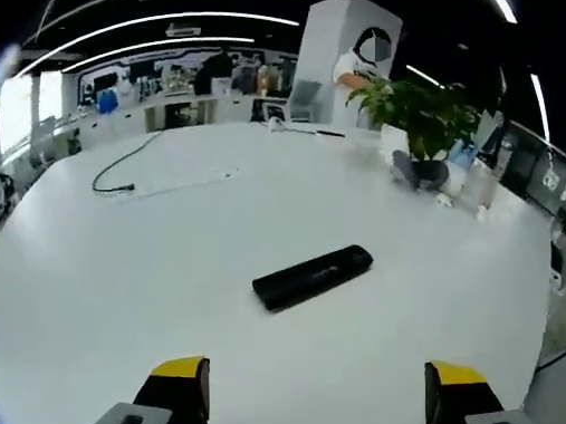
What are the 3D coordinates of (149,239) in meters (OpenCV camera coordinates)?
(-0.187, 0.030, 0.287)

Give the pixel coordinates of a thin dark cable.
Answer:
(116, 189)

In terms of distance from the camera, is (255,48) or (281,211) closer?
(281,211)

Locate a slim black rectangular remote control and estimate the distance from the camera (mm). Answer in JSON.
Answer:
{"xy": [313, 277], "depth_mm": 241}

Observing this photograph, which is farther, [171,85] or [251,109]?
[171,85]

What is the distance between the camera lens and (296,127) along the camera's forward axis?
0.971 meters

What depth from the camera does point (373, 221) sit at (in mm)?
374

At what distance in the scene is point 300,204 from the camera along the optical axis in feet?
1.298

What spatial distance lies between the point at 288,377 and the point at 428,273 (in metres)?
0.236

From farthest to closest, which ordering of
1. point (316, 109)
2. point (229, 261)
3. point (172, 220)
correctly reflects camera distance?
point (316, 109)
point (172, 220)
point (229, 261)

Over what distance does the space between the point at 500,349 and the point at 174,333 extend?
369mm

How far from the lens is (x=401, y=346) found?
0.587 feet

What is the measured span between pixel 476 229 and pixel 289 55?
5.804 m

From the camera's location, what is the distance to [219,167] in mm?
509

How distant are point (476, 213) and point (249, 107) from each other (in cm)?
251.8

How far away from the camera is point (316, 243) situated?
308mm

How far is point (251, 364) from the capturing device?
16.3 centimetres

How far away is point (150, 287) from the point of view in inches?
8.66

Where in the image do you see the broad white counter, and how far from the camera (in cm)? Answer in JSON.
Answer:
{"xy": [120, 291], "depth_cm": 20.8}

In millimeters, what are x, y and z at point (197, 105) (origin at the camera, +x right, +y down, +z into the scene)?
(-1684, -2050, 3970)
